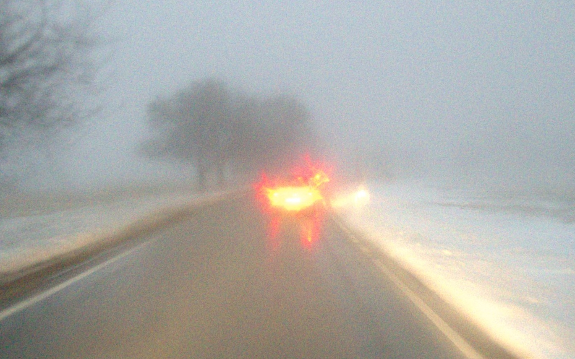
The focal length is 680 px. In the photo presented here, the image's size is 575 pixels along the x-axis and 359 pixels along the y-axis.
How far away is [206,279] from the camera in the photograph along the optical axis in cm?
938

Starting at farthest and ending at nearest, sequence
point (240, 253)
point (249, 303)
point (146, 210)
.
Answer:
1. point (146, 210)
2. point (240, 253)
3. point (249, 303)

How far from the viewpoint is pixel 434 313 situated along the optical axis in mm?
7461

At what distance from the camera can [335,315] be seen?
7.17 meters

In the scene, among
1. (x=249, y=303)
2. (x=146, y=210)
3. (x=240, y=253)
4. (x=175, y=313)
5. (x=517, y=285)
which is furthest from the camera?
(x=146, y=210)

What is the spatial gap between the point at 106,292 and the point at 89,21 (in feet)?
26.3

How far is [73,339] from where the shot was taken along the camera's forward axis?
248 inches

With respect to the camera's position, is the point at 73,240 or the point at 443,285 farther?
the point at 73,240

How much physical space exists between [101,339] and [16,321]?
4.36ft

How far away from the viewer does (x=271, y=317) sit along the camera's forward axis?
23.6ft

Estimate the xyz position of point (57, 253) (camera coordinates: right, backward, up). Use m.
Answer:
(-4.18, -12.42, -1.28)

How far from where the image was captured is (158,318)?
6.96m

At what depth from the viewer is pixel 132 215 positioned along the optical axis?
70.5 ft

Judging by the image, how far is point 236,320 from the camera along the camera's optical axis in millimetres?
7145

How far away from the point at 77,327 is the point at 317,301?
9.09 feet

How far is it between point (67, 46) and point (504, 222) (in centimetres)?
1395

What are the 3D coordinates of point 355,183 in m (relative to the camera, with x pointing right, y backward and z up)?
(2.42, -24.02, -0.14)

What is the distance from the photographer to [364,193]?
23949 mm

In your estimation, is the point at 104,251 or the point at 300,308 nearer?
the point at 300,308

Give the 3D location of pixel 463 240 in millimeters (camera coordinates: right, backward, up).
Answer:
(3994, -15298, -1328)

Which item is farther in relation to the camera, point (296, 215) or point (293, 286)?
point (296, 215)

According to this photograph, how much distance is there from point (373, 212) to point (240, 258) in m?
12.4

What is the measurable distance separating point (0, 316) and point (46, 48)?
7483 mm
